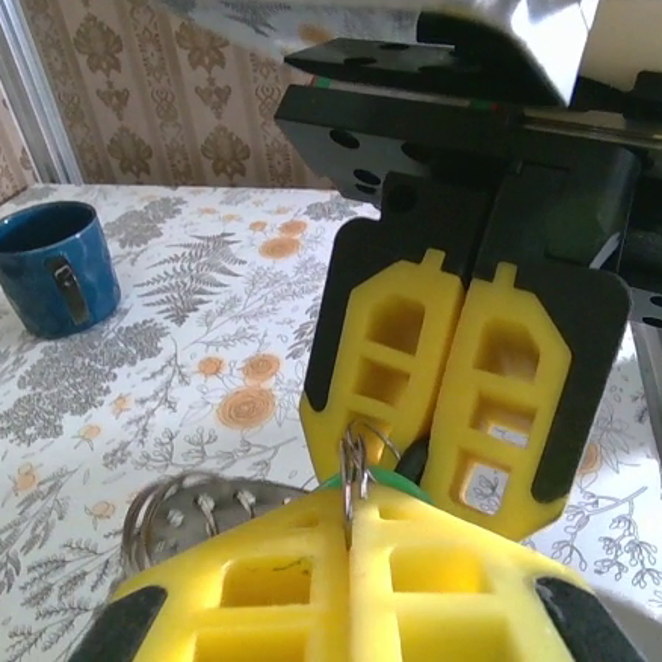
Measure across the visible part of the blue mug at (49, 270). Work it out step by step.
Actual size ≈ 8.3 cm
Edges: (3, 289), (107, 248)
Apparent size = sqrt((107 - 3)^2 + (289 - 248)^2) = 112 px
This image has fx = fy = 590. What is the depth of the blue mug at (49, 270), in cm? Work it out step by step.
Depth = focal length * actual size / apparent size = 590 * 8.3 / 112 = 43.7 cm
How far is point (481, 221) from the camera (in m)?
0.109
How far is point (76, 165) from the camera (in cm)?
82.5
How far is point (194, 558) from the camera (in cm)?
7.0
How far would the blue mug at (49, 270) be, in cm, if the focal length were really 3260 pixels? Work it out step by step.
Depth = focal length * actual size / apparent size = 3260 * 8.3 / 112 = 241.6 cm
